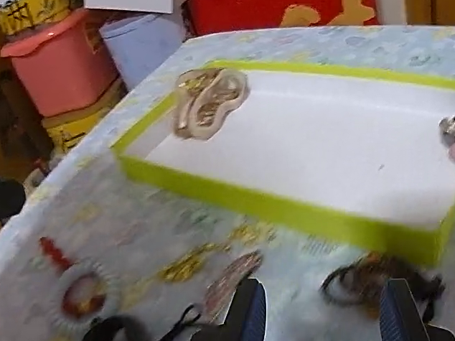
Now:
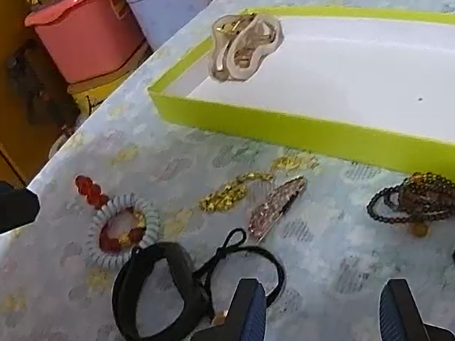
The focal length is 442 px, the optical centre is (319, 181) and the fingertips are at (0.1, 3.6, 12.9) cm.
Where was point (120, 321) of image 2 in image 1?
out of view
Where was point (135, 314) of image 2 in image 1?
out of view
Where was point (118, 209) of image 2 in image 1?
[79, 274]
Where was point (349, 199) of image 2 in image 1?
[304, 277]
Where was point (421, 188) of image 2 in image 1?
[375, 269]
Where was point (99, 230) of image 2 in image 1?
[62, 293]
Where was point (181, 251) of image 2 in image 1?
[139, 323]
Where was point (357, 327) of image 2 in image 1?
out of view
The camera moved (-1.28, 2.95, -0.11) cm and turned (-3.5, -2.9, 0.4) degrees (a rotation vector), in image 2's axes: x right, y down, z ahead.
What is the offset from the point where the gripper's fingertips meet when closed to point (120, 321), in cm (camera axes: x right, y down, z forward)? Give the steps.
Match in image 1: out of view, so can't triangulate
Depth by eye: about 21.5 cm
Right of the camera: about -10.9 cm
Down from the camera: about 7.6 cm
From the fingertips = (right, down, depth) - fingertips = (-10.9, 7.6, 21.5) - (0.1, 3.6, 12.9) = (-11.0, 4.0, 8.6) cm
Between the fingers? no
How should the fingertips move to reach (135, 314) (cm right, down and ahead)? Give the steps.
Match in image 1: out of view, so can't triangulate
Depth by eye: about 22.9 cm
Right of the camera: about -10.6 cm
Down from the camera: about 7.6 cm
From the fingertips = (right, down, depth) - fingertips = (-10.6, 7.6, 22.9) - (0.1, 3.6, 12.9) = (-10.7, 4.0, 10.0) cm
Between the fingers? no
